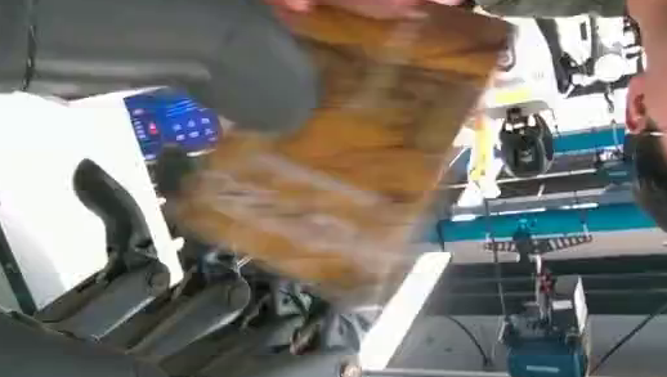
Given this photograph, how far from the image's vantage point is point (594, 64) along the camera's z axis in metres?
1.90

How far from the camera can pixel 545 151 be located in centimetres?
208.2

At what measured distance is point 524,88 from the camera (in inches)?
74.14

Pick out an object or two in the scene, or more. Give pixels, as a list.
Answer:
- blurred orange-brown card (344, 155)

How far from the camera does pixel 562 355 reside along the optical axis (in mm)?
1865

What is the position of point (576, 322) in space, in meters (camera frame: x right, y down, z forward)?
(0.806, 0.448, 1.849)

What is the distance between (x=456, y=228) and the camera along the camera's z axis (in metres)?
4.59

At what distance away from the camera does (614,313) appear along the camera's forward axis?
2348mm

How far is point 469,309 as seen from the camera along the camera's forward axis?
326.3cm

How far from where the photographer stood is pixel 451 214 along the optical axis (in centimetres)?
466.9
